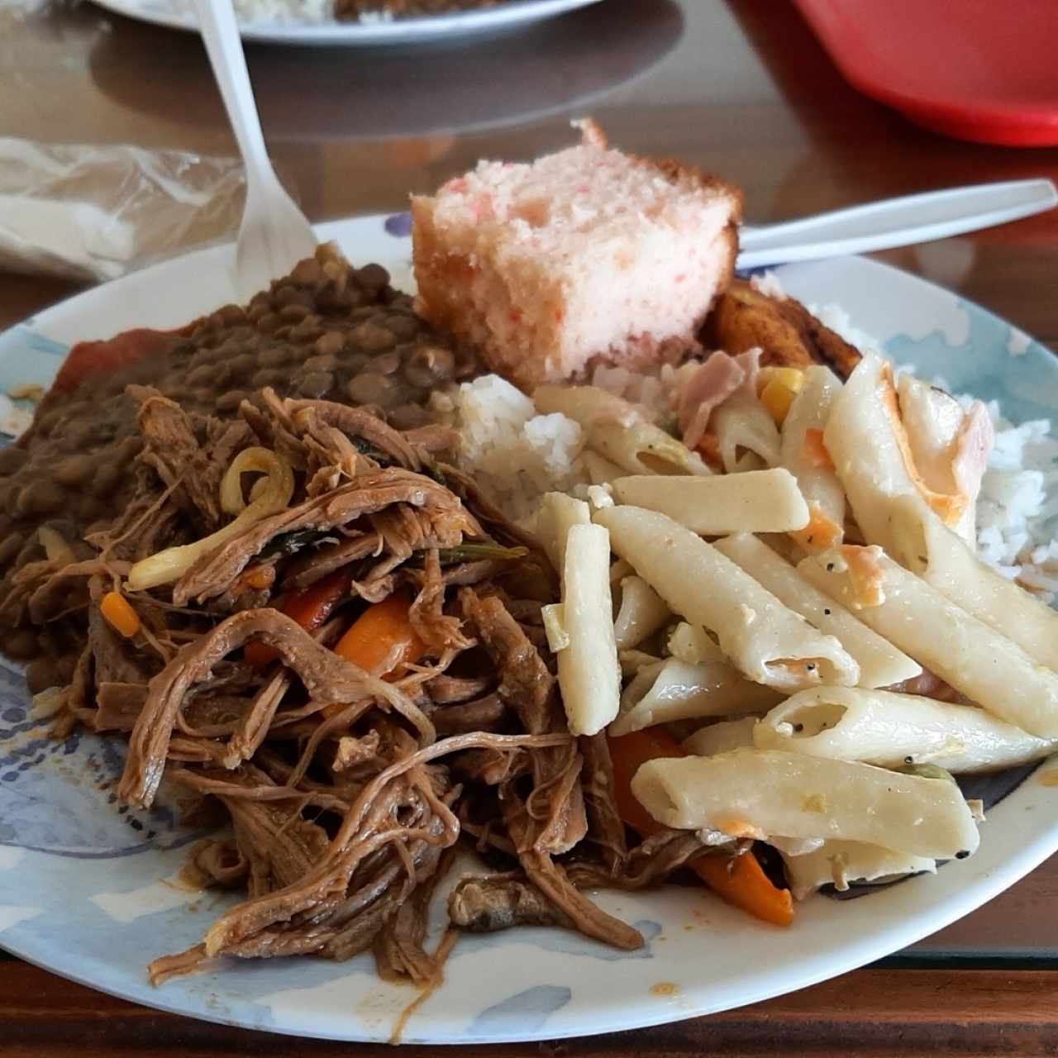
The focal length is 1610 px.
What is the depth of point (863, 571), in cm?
24.7
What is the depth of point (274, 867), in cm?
23.0
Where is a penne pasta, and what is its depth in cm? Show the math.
Pixel: (807, 800)
Opposite edges: (631, 781), (971, 819)
Apparent size = √((971 - 631)² + (819 - 781)²) = 342 px
Real size ≈ 4.8 cm
Depth = focal length × real size / apparent size = 1610 × 4.8 / 342 = 22.6 cm
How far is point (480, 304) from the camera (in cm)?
33.5
